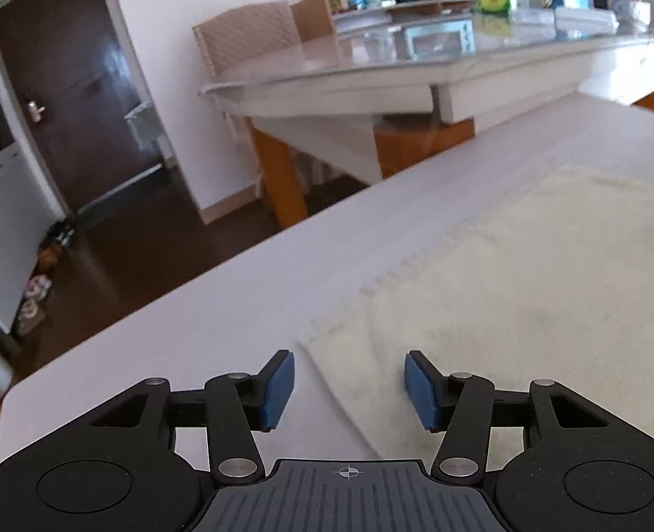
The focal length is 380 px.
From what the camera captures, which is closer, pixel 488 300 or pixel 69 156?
pixel 488 300

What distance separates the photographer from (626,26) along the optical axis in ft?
1.66

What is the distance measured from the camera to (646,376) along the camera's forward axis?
4.83 inches

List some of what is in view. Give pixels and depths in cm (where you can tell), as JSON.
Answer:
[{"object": "chair", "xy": [246, 37], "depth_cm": 132.5}, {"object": "white table", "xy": [257, 298], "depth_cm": 24.9}, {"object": "cream towel", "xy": [547, 298], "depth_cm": 18.0}, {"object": "glass-topped dining table", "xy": [447, 67]}]

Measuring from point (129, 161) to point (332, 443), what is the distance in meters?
3.25

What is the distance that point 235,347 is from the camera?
21.7cm

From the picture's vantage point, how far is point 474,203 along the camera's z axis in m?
0.27

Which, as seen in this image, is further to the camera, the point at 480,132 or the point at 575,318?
the point at 480,132

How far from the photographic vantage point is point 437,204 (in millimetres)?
281

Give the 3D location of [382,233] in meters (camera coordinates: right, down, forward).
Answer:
(0.040, -0.024, 0.269)

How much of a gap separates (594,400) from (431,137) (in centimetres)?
29.4

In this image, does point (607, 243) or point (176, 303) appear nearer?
point (607, 243)

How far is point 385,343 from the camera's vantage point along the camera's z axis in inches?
7.52

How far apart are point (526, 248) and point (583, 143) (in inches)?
7.79

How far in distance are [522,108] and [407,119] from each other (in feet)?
0.52

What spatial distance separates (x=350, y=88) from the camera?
350mm

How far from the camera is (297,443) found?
158 millimetres

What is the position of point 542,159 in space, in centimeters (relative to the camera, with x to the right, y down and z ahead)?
(19.9, -10.0, 29.8)
